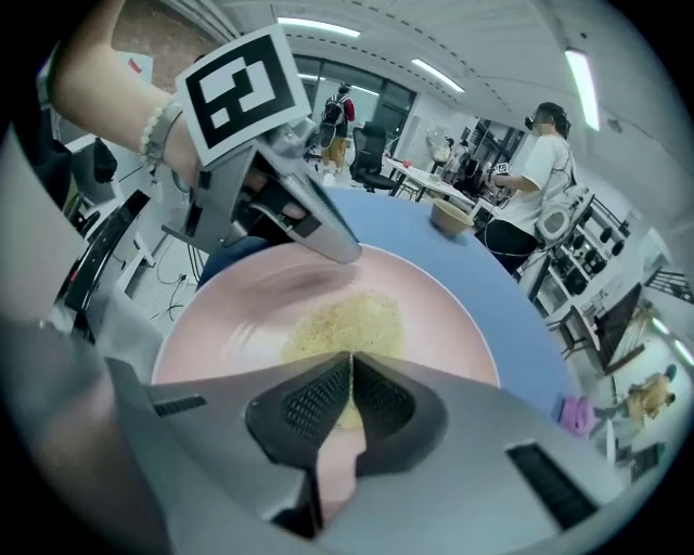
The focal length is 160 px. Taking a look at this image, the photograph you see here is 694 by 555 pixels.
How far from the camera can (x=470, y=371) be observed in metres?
0.118

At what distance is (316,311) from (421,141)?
4.908 m

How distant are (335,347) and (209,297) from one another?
3.97 inches

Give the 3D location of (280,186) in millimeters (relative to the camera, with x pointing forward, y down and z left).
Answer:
(95, -56, 48)

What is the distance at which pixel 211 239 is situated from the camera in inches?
4.30

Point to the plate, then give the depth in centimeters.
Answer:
[435, 314], 15.8 centimeters

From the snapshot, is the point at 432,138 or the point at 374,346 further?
the point at 432,138

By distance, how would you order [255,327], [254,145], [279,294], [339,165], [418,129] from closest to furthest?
[254,145], [255,327], [279,294], [339,165], [418,129]

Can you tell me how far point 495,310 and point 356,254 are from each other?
25.1 centimetres

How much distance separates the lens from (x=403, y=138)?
3.383 meters

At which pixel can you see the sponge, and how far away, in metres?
(337,323), 0.123 metres

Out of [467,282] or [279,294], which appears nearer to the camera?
[279,294]

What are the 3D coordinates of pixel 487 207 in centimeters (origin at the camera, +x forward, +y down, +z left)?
(177.0, -88.5, -184.5)

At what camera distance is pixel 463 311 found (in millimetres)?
144

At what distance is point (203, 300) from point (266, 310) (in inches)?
1.99

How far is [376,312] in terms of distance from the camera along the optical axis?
12.5 centimetres

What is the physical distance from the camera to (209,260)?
147 millimetres

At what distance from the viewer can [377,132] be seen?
1663 mm

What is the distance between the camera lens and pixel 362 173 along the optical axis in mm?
1808
